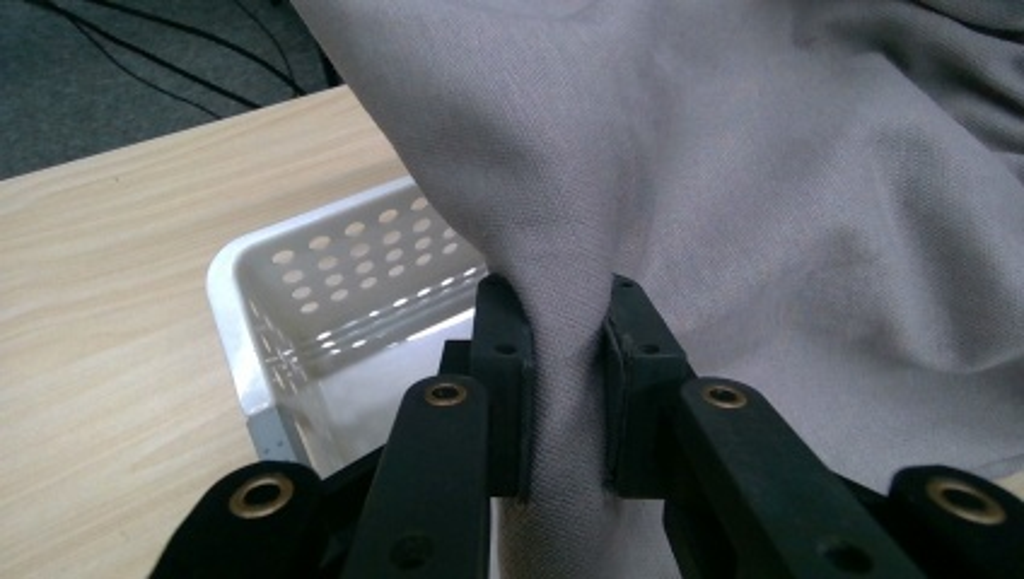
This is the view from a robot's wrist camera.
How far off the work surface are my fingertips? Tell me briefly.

The drop is 15.6 cm.

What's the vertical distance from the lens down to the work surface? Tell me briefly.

The camera is at 26.0 cm.

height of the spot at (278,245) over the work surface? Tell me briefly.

Its height is 7.8 cm.

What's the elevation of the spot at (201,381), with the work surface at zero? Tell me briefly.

It's 0.0 cm up.

